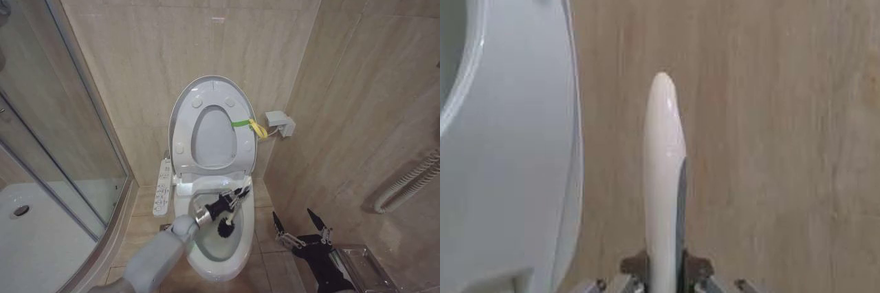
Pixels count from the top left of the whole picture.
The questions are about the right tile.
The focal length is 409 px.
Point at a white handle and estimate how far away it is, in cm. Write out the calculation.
Location: (664, 194)
Endpoints: (643, 195), (685, 195)
Size in pixels = 685 − 643 = 42 px
True size ≈ 2.0 cm
Distance from the camera = focal length × true size / size in pixels = 409 × 2.0 / 42 = 19.5 cm
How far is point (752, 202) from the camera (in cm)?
55.3
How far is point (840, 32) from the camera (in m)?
0.518
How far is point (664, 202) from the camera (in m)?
0.193
